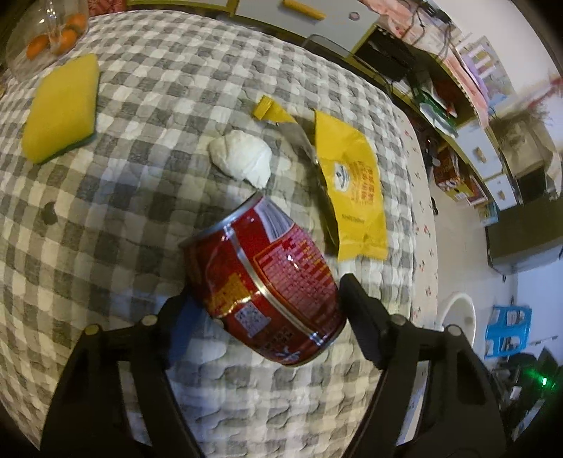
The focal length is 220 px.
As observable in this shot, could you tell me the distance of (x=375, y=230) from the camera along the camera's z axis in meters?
0.157

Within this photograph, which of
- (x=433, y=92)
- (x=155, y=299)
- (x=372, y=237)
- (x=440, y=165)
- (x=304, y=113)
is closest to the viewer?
(x=155, y=299)

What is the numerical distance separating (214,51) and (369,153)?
0.185 metres

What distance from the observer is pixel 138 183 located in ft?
0.388

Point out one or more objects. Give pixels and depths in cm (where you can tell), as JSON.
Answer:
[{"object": "crumpled white tissue", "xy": [242, 156], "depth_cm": 12.7}, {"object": "yellow sponge", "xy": [63, 109]}, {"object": "torn yellow wrapper", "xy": [352, 183], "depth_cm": 15.3}, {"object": "grey checked tablecloth", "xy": [176, 88], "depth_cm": 14.3}, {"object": "dented red drink can", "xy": [274, 274], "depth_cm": 8.6}]

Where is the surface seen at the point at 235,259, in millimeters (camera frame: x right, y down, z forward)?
(-15, 15, 85)

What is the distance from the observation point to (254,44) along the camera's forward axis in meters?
0.189

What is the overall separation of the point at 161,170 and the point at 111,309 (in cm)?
9.3

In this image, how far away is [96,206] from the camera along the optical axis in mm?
104

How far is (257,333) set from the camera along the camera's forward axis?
83 mm

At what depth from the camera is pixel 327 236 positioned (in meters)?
0.154

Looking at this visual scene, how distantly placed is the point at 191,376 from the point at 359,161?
0.196 metres

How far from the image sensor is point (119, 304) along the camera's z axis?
0.316 feet

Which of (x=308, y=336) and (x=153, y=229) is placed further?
(x=153, y=229)

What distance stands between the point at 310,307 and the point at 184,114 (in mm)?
154

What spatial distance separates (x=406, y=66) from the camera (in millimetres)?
456

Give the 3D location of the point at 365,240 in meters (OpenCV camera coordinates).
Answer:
(0.070, 0.014, 0.153)

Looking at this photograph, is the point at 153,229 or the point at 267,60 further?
the point at 267,60
